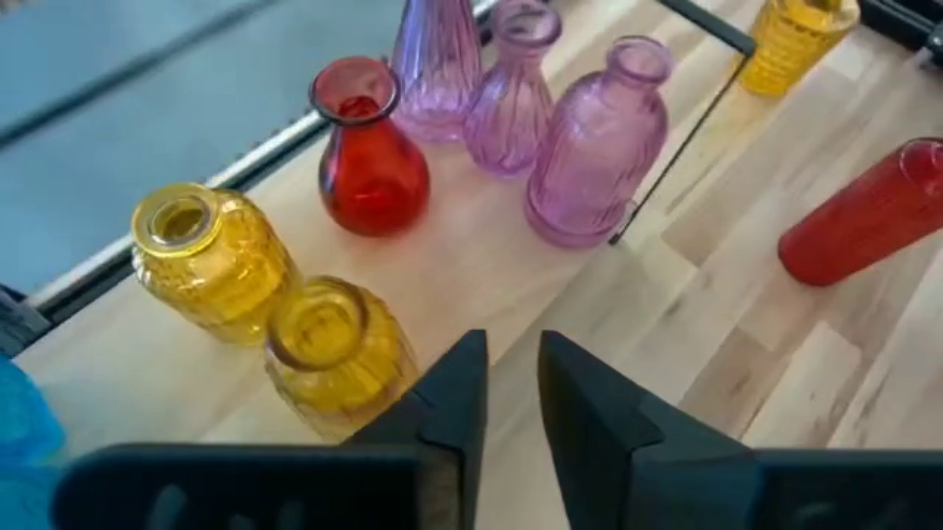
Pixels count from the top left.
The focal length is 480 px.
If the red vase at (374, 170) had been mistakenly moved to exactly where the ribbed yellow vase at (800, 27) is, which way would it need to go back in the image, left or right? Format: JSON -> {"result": "left"}
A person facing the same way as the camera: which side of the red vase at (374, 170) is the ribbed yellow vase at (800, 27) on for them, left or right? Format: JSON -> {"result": "right"}
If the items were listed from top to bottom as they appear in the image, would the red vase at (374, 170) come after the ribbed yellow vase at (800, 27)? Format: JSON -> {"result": "yes"}
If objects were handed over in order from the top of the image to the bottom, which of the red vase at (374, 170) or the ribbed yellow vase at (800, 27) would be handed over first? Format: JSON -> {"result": "the ribbed yellow vase"}
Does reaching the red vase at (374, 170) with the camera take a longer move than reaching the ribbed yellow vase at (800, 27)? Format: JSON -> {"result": "no"}
